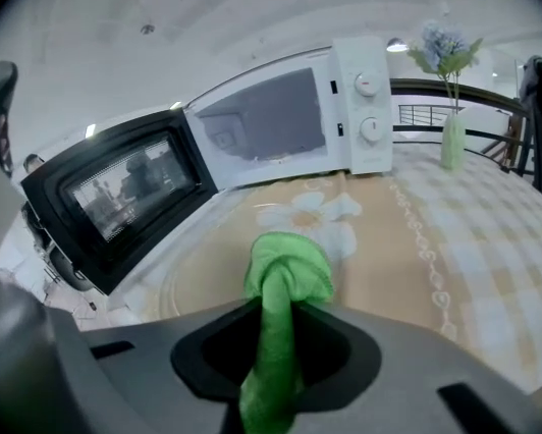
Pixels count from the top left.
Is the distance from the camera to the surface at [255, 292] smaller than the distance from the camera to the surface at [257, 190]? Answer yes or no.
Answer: Yes
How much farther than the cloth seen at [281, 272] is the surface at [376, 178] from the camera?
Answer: Around 17.2 centimetres
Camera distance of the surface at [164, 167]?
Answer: Around 30.3 centimetres
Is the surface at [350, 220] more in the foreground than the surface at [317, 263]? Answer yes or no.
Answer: No
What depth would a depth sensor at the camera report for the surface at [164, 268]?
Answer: Around 22.5 centimetres
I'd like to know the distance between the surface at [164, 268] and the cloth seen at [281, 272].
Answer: Around 23.2 centimetres
